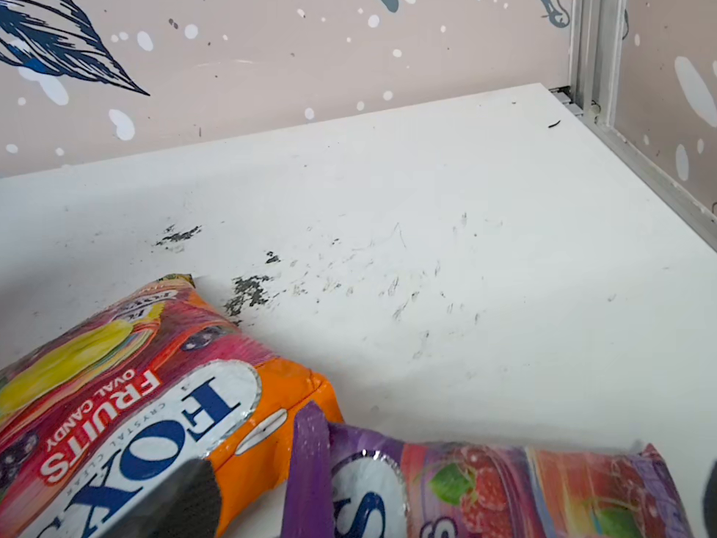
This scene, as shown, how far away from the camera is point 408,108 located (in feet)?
1.560

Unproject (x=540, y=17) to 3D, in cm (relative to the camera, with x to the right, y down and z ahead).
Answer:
(18.2, -23.7, 44.8)

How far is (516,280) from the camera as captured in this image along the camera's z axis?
28.4 cm

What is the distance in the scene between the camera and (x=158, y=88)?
0.479 meters

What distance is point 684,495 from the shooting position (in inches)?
7.27

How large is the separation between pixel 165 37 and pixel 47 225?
0.559 feet

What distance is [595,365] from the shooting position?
0.233 m

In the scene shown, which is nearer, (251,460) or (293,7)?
(251,460)

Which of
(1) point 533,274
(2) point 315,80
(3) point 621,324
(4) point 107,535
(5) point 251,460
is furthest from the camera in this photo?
(2) point 315,80

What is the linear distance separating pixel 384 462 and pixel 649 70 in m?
0.399

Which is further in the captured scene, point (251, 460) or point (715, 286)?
point (715, 286)

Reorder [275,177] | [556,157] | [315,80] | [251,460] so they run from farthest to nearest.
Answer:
[315,80] > [275,177] > [556,157] > [251,460]

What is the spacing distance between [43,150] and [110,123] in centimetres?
6.2

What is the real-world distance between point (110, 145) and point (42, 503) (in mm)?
368

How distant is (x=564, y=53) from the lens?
0.469 metres

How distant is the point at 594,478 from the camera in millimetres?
166

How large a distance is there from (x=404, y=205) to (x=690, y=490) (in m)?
0.236

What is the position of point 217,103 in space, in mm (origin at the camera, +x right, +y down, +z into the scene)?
(-128, -149, 489)

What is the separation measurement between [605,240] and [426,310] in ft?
0.404

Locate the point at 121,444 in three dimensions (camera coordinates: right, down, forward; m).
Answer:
(-0.082, 0.057, 0.212)

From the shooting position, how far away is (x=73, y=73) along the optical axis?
1.538 feet

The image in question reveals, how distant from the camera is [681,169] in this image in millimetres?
376

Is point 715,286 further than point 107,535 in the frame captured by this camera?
Yes
